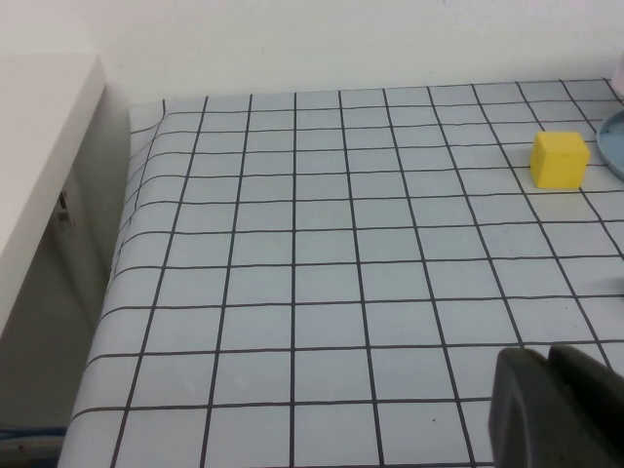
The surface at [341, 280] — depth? Roughly 466 mm
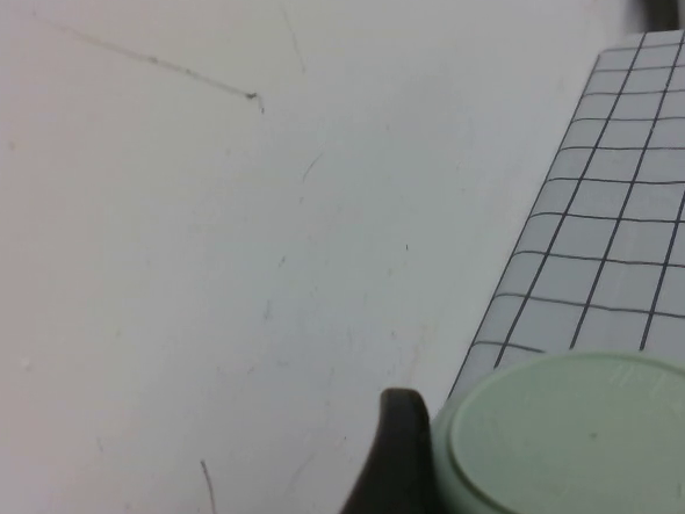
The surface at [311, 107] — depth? Roughly 337 mm
